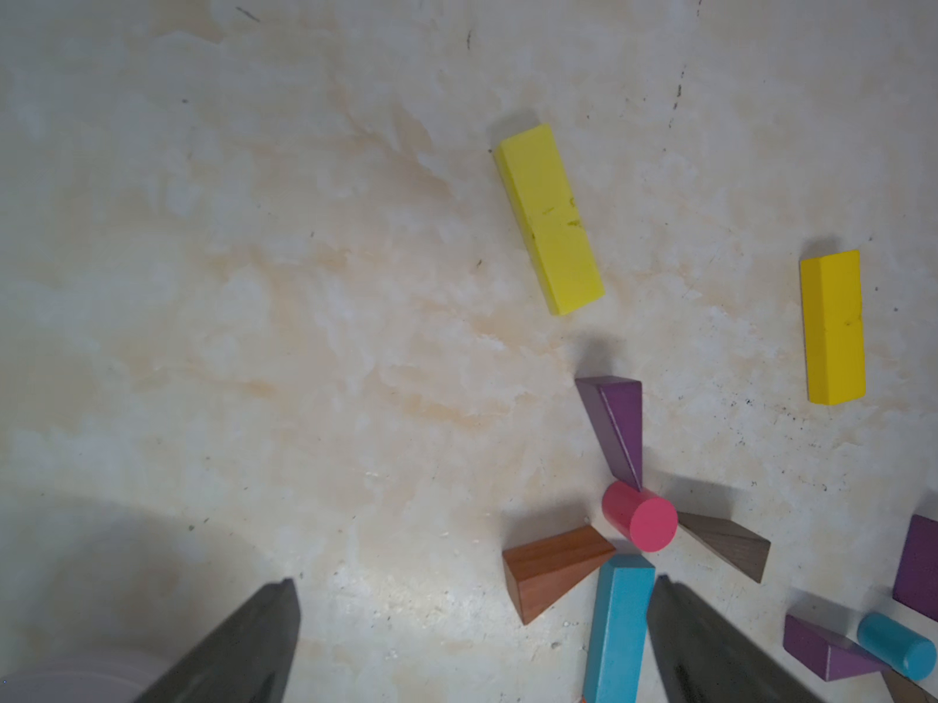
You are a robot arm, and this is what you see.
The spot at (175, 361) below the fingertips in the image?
No.
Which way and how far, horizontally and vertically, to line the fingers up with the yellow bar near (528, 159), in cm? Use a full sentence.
Lining the jaws up with the yellow bar near (528, 159) requires a translation of 3.4 centimeters right and 8.8 centimeters up.
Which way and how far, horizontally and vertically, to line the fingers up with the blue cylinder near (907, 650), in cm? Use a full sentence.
Lining the jaws up with the blue cylinder near (907, 650) requires a translation of 30.4 centimeters right and 19.0 centimeters down.
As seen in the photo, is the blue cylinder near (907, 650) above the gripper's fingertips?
No.
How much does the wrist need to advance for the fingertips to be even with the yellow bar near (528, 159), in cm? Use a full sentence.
Moving straight along its axis, the tool tip reaches the level of the yellow bar near (528, 159) after 16.5 centimeters.
